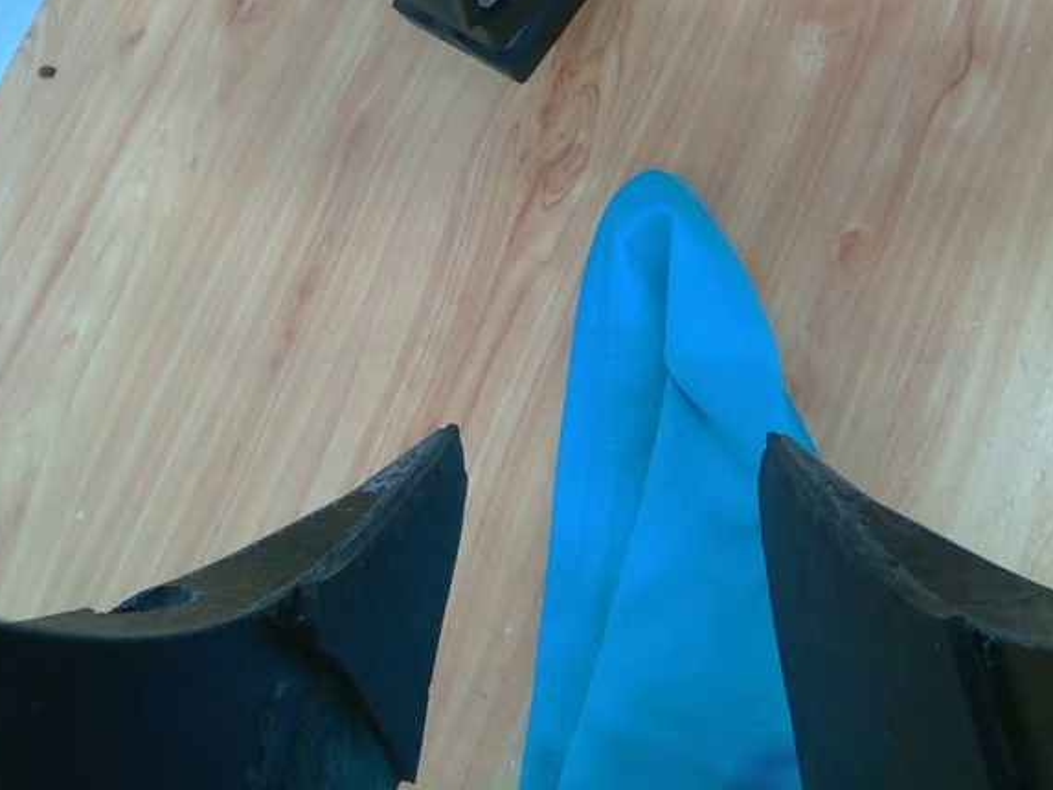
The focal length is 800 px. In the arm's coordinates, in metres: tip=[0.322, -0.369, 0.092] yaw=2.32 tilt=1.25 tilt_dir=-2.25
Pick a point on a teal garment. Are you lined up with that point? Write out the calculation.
Teal garment: pixel (660, 706)
Going straight down, the gripper lands at: (703, 495)
Offset right in the picture ≈ -0.014 m
Offset up in the picture ≈ -0.050 m
Picture right, in the arm's axes = (cos(yaw), sin(yaw)) = (cos(2.32), sin(2.32)) = (-0.681, 0.732)
Picture up, in the arm's axes = (-sin(yaw), cos(yaw)) = (-0.732, -0.681)
Move = offset right × picture right + offset up × picture up = -0.014 × (-0.681, 0.732) + (-0.050) × (-0.732, -0.681) = (0.046, 0.024) m
New position = tip + move = (0.322, -0.369) + (0.046, 0.024) = (0.368, -0.345) m
Length of the move = √(0.046² + 0.024²) = 0.052 m
Lined up (within 0.02 m)? 0.052 ≥ 0.02, so no
